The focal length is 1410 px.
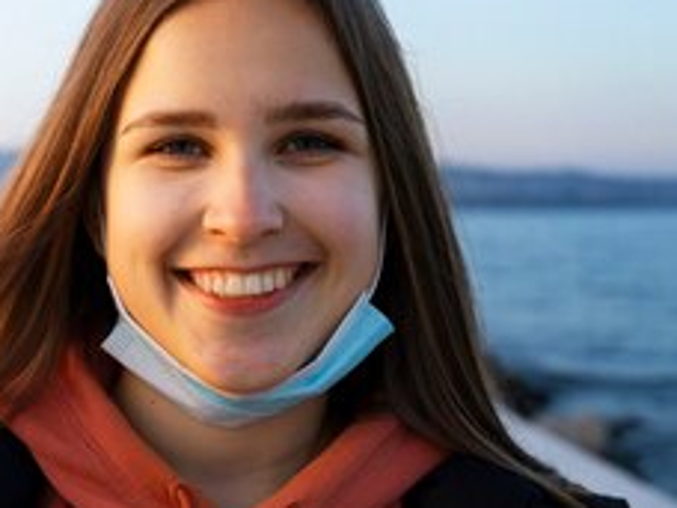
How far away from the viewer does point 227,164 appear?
4.84ft

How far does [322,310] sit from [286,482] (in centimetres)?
23

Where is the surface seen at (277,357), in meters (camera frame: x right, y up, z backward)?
(-0.07, -0.11, -1.52)

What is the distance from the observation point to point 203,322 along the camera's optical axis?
1512 mm

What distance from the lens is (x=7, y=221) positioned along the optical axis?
1680 mm

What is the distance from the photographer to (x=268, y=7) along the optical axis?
153 centimetres

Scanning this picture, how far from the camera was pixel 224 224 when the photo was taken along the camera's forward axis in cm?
145

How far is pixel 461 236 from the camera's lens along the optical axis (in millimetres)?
1814

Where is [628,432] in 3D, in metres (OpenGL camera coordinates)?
(6.26, -3.87, -31.07)

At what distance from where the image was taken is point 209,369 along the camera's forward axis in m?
1.53

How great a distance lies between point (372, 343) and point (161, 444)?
276 millimetres

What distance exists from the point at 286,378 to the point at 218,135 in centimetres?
28

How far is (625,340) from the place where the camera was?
54467 millimetres

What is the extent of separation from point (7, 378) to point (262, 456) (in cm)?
31

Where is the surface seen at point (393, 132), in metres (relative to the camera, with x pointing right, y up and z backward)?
(0.06, 0.14, -1.61)

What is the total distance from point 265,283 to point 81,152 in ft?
0.94

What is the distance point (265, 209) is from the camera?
57.3 inches

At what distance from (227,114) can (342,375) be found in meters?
0.35
